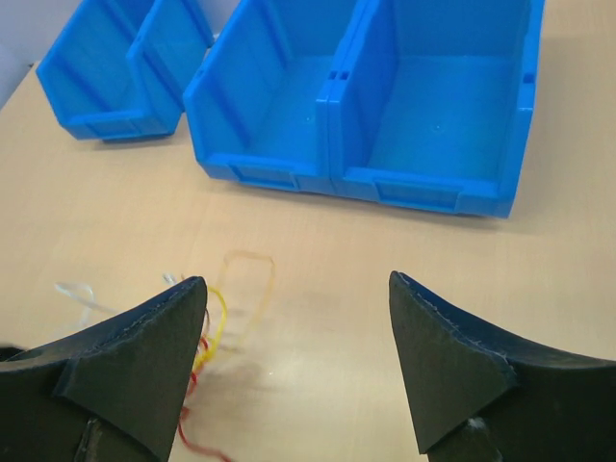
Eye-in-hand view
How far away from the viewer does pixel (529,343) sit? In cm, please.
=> about 8.2 cm
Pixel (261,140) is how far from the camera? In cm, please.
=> about 46.7 cm
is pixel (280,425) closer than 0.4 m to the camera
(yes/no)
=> yes
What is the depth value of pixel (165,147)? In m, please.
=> about 0.511 m
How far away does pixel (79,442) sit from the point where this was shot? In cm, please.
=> about 6.9 cm
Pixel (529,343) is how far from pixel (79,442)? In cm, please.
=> about 9.3 cm
